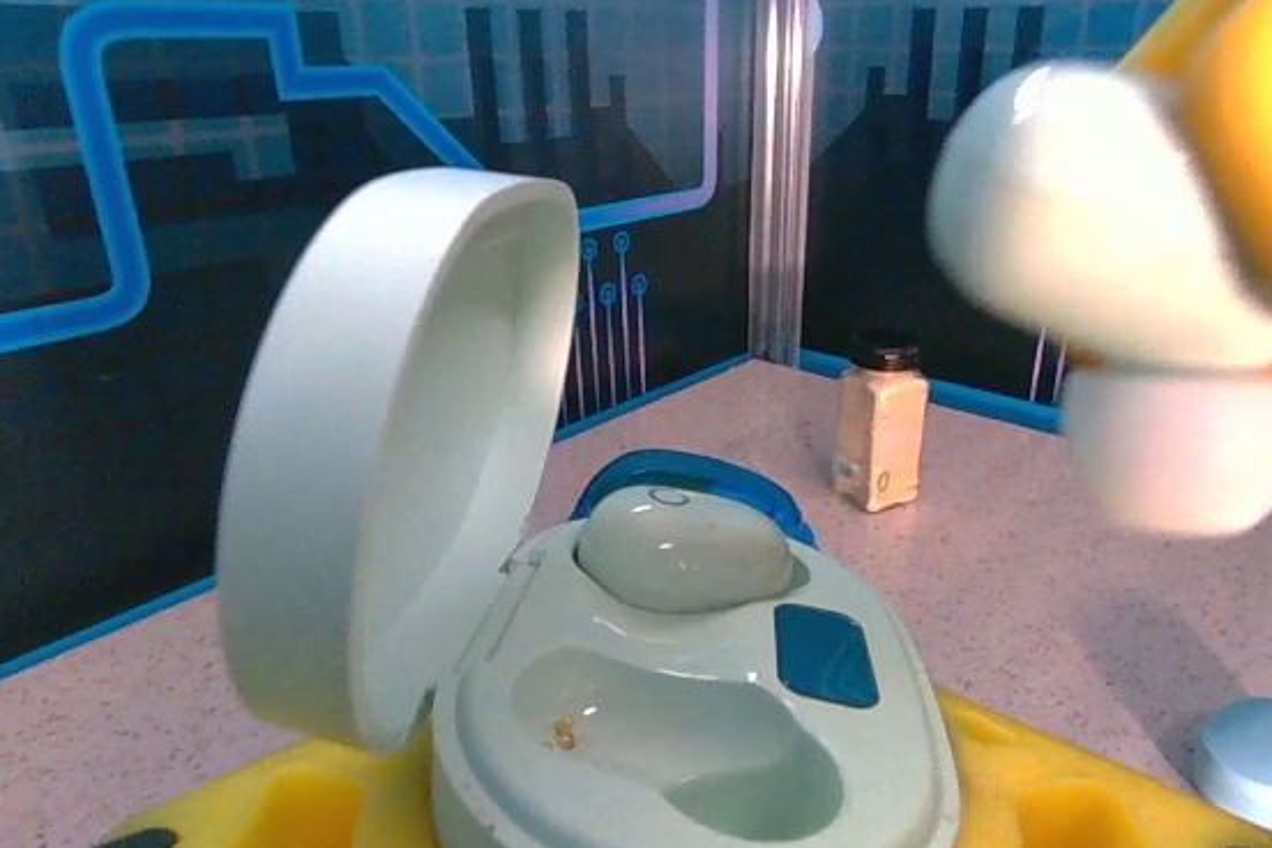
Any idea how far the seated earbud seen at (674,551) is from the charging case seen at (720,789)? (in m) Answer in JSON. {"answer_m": 0.023}
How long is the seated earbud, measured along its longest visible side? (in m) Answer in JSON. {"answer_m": 0.020}
